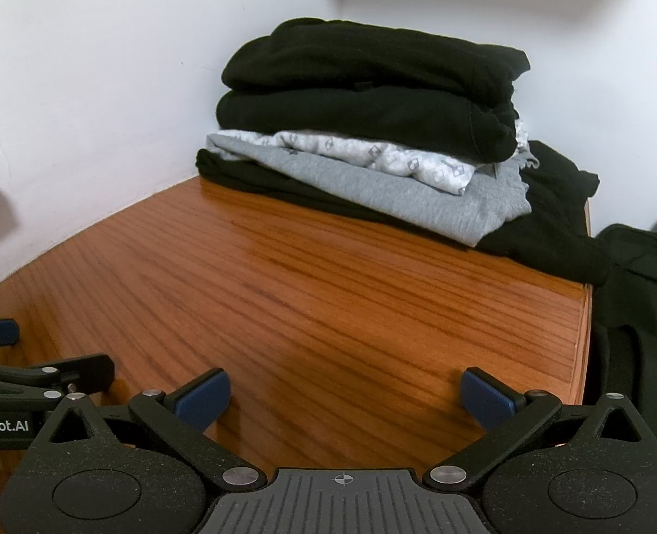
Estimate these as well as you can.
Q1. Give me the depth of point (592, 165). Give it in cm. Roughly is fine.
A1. Maybe 39 centimetres.

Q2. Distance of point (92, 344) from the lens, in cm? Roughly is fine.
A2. Its depth is about 17 centimetres.

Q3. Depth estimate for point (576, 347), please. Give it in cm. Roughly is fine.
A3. About 16 centimetres.

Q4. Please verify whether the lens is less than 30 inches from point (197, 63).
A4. Yes.

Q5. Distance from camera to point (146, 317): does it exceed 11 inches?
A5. No.

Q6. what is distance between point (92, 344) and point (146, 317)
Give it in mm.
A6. They're about 39 millimetres apart.

